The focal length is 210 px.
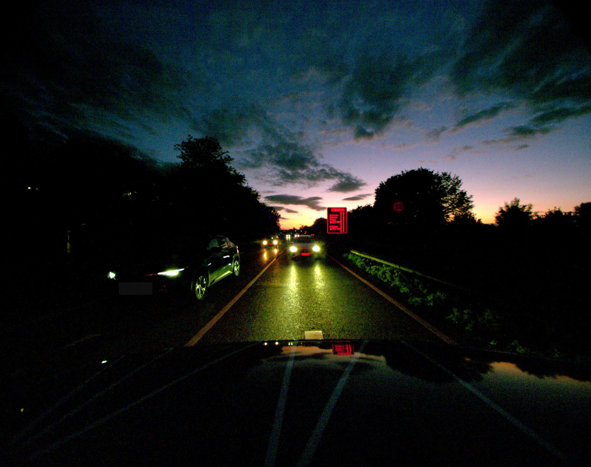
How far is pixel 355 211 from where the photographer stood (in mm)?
60941

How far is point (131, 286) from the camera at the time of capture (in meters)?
4.04

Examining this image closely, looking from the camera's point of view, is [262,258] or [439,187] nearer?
[262,258]

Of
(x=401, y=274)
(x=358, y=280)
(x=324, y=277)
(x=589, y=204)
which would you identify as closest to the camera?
(x=401, y=274)

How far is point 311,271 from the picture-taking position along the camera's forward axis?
362 inches

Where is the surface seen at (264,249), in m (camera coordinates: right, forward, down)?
(-3.64, 23.22, 1.54)

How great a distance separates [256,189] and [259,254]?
47872mm

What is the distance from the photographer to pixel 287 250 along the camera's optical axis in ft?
70.9

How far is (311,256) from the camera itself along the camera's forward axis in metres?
12.5

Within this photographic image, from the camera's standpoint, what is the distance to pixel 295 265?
11.1 meters

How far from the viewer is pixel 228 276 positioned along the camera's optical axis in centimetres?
695

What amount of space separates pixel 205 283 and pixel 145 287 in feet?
4.75

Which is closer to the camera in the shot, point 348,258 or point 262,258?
point 348,258

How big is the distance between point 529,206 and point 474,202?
20.3 ft

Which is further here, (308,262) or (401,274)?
(308,262)

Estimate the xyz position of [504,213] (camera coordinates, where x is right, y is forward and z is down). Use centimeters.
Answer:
(2967, 2956, -321)

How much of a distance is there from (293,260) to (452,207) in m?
25.2

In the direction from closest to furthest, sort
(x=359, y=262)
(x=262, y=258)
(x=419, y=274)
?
1. (x=419, y=274)
2. (x=359, y=262)
3. (x=262, y=258)

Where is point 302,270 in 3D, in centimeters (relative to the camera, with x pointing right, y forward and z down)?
(28, 971, 160)

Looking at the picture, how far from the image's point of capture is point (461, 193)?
2874 cm

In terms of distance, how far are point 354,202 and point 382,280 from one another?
2060 centimetres

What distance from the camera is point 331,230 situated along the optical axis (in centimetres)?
2622

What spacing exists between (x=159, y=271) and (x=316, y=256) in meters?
9.66
